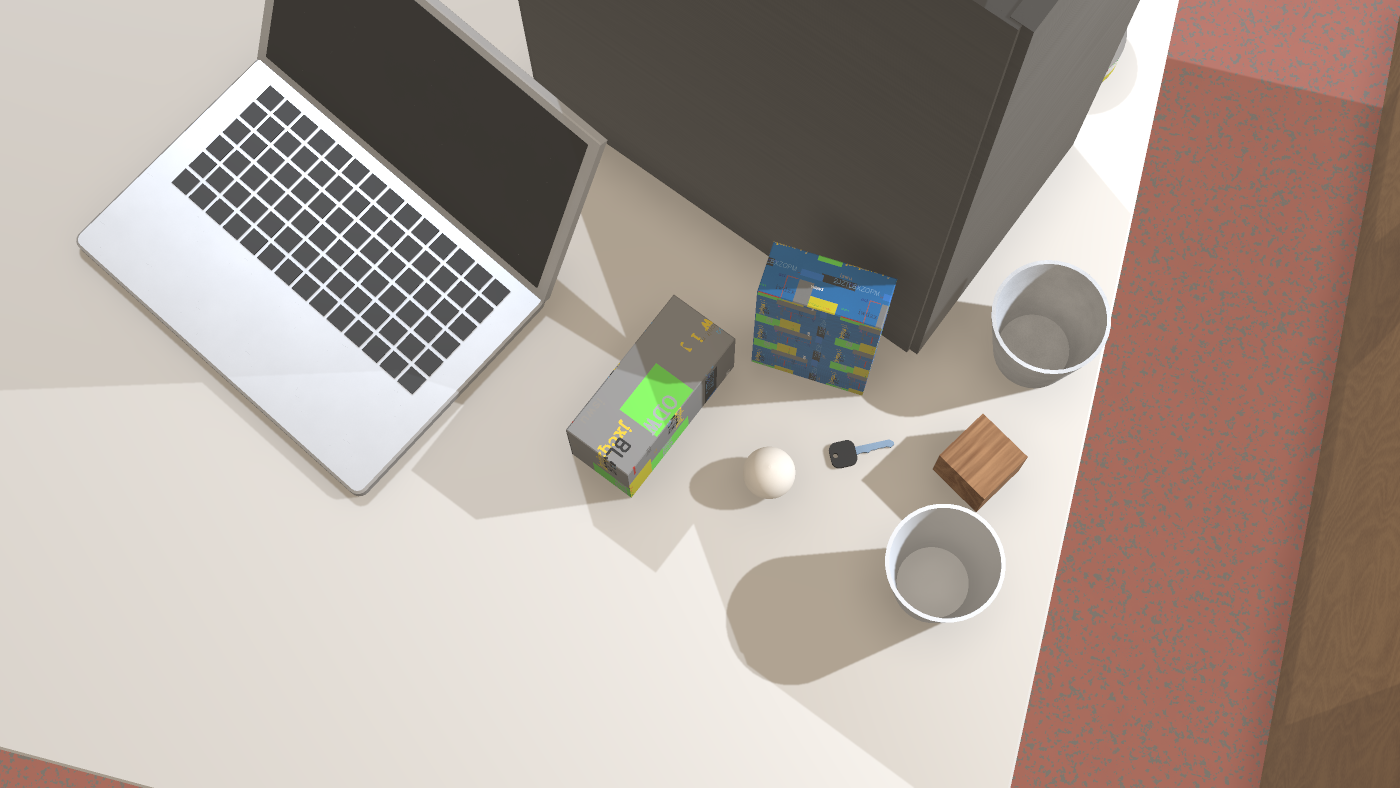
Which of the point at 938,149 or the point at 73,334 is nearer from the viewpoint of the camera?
the point at 938,149

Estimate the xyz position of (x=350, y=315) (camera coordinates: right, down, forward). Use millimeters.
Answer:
(-271, -61, 1544)

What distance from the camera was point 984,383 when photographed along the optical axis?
154.2cm

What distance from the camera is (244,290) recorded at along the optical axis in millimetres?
1551

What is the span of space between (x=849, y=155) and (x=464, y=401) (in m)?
0.410

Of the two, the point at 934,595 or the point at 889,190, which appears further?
the point at 934,595

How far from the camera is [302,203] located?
1570 mm

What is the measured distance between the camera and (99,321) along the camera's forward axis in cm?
155.7

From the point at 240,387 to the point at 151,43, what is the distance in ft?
1.013

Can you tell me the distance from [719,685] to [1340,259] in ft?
3.550

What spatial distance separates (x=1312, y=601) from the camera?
2.039m

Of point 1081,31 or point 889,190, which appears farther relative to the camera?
point 889,190

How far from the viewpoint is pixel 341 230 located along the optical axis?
156.3 centimetres

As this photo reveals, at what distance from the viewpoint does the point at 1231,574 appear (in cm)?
212.6

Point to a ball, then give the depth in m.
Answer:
(769, 472), 1.483 m

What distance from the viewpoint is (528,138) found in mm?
1442

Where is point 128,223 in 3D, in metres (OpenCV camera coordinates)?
(-0.450, -0.134, 1.566)

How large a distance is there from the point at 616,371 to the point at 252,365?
0.292m

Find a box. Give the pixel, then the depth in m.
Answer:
[652, 395], 1.462 m
